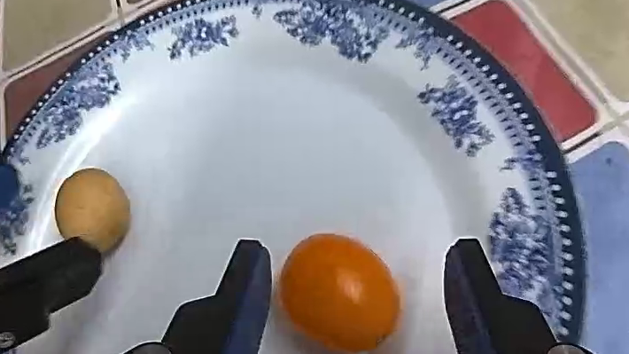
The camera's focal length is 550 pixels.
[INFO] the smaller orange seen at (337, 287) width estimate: 3.4 cm
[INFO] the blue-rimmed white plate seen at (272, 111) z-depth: 19.4 cm
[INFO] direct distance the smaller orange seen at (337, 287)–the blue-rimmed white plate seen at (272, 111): 7.8 cm
